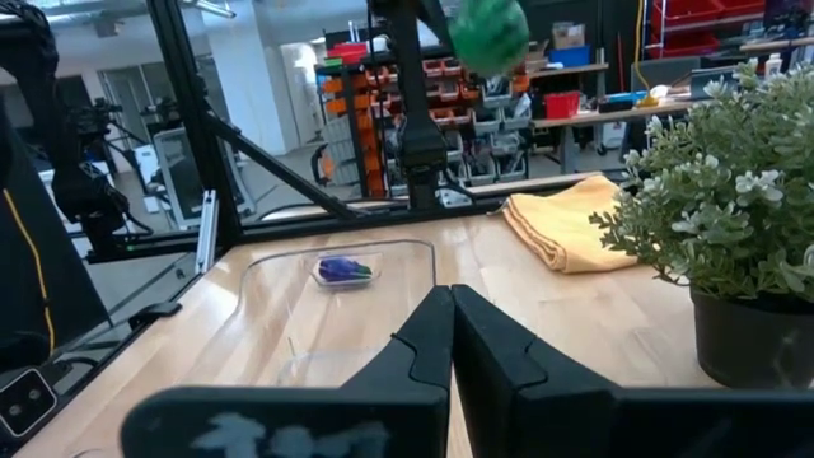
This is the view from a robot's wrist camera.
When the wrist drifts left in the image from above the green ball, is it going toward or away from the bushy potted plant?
away from
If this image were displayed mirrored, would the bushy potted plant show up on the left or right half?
left
